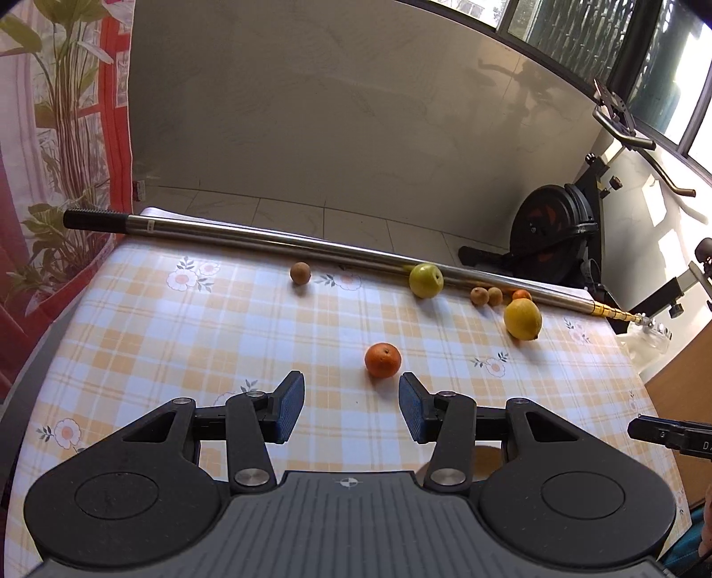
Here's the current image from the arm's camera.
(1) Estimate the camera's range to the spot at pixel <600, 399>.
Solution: Approximately 402 mm
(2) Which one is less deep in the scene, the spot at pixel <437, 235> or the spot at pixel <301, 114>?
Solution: The spot at pixel <301, 114>
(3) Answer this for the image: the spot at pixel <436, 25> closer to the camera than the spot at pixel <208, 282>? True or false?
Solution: False
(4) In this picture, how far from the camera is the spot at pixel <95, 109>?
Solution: Approximately 473 mm
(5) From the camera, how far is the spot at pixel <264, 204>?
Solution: Approximately 1397 mm
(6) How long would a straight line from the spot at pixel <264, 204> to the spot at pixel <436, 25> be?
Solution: Approximately 1058 mm
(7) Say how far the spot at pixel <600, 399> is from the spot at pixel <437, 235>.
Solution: Approximately 1272 mm
